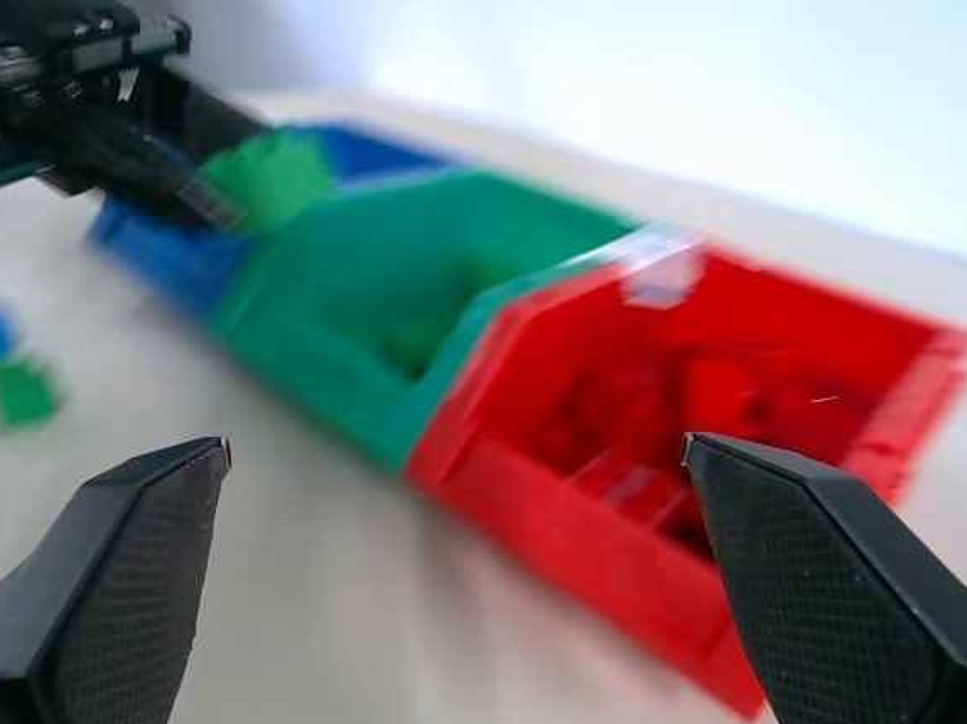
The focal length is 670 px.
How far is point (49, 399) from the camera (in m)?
0.27
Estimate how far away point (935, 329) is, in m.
0.25
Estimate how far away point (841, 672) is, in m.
0.07
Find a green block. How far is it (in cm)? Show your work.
Position in the image: (277, 176)
Edges: (233, 199), (322, 156)
Size in the image = sqrt((322 - 233)**2 + (199 - 156)**2) = 99 px
Actual size ~ 3.7 cm
Distance from the camera = focal length * actual size / size in the image = 670 * 3.7 / 99 = 25.0 cm
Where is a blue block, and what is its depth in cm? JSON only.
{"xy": [191, 265], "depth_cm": 29.2}
